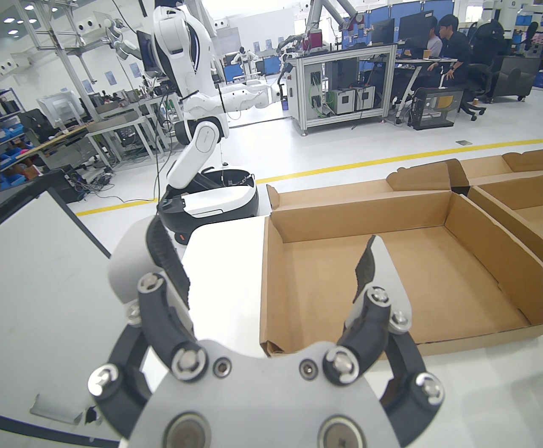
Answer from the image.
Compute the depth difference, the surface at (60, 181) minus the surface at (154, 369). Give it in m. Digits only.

2.21

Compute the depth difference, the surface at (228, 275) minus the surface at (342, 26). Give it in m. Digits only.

-2.33

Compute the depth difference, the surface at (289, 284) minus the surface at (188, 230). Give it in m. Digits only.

-1.08

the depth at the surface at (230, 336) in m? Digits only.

0.29

